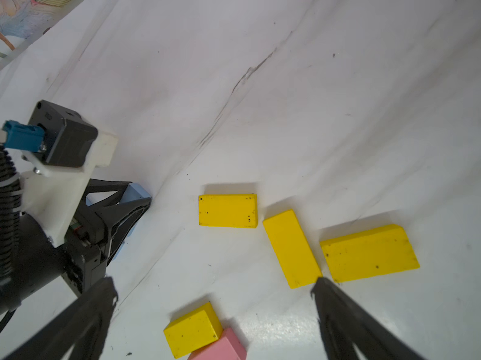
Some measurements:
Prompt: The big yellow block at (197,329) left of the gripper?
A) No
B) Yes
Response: B) Yes

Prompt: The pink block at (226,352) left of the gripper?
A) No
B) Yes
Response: A) No

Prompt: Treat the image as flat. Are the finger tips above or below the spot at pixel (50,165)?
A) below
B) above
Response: A) below

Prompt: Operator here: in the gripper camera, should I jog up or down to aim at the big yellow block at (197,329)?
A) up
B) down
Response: B) down

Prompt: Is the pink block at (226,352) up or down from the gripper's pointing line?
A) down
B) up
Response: A) down

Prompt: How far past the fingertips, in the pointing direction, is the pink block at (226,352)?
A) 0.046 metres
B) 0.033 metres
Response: A) 0.046 metres

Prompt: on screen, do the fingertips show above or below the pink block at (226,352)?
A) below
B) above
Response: B) above

